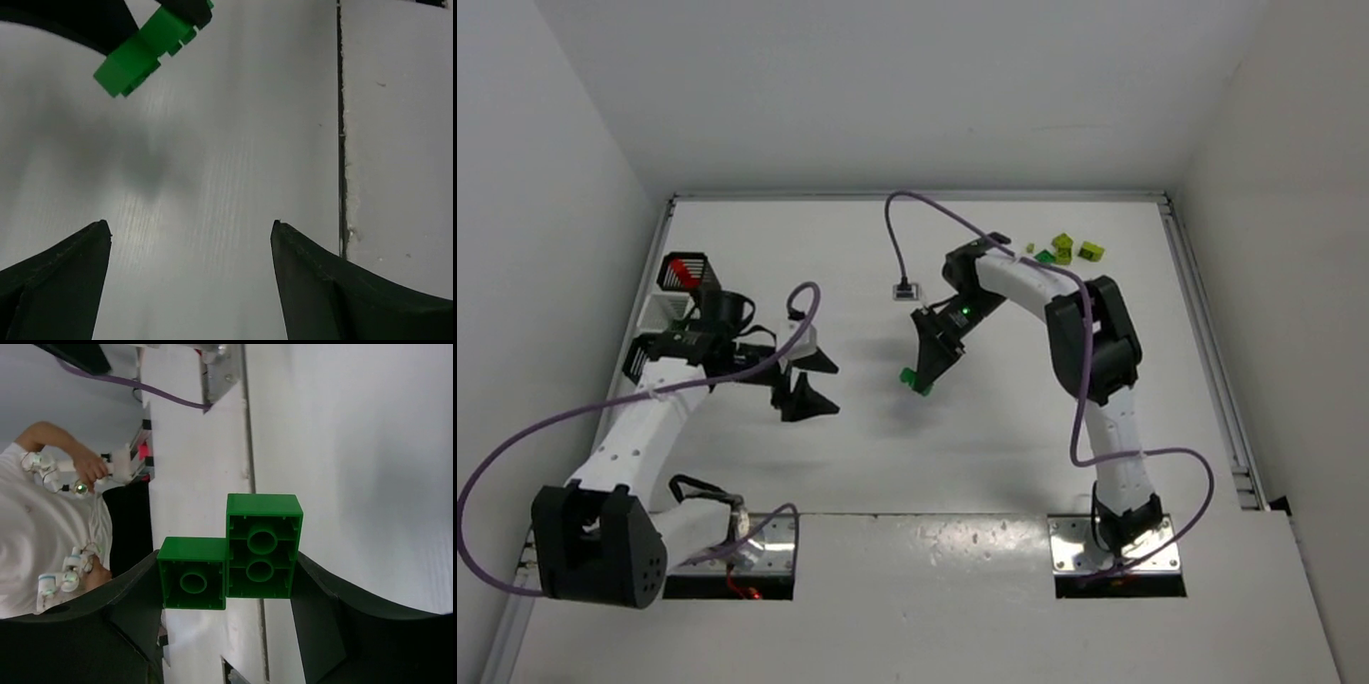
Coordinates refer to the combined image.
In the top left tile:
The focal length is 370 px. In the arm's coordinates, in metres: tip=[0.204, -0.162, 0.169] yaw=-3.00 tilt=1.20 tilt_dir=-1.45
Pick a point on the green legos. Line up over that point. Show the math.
Green legos: pixel (149, 50)
Where the gripper would land: (187, 275)
Error right in the image: about -0.024 m
Error up in the image: about 0.117 m
Image right, in the arm's axes = (cos(yaw), sin(yaw)) = (cos(-3.00), sin(-3.00)) = (-0.990, -0.141)
Image up, in the arm's axes = (-sin(yaw), cos(yaw)) = (0.141, -0.990)
Move = error right * image right + error up * image up = -0.024 * (-0.990, -0.141) + 0.117 * (0.141, -0.990) = (0.040, -0.112) m
Target = tip + move = (0.204, -0.162) + (0.040, -0.112) = (0.244, -0.274) m
Length of the move = sqrt(0.040^2 + (-0.112)^2) = 0.119 m
Lined up before the move (within 0.02 m)? 0.119 >= 0.02, so no
